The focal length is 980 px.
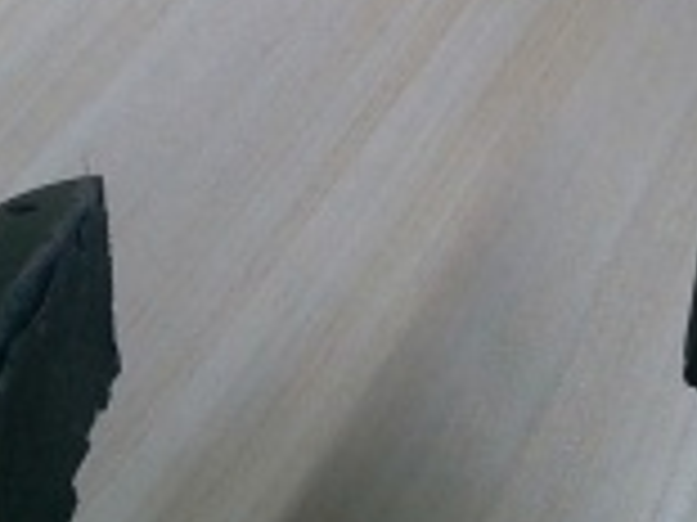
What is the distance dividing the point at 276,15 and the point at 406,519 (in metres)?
0.082

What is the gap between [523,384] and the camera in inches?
5.62

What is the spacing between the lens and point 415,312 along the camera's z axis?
0.144 metres

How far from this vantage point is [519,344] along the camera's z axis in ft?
0.475

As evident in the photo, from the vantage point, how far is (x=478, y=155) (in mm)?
155

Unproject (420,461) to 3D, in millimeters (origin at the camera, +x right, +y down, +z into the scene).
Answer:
(10, 27, 137)

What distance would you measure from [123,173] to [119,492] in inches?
1.84

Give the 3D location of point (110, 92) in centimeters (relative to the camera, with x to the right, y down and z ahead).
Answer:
(-3.8, -2.7, 15.1)

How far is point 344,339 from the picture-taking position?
142mm

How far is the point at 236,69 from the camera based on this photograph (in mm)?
155

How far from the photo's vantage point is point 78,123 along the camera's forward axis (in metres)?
0.148

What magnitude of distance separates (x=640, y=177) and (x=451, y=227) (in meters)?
0.033

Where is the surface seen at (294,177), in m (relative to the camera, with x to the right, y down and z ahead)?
(-0.008, -0.013, 0.150)

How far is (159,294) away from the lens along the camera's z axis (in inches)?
5.53

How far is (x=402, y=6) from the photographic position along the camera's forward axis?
0.164 metres

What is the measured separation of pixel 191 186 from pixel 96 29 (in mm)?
32

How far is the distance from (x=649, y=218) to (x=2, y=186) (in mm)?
100
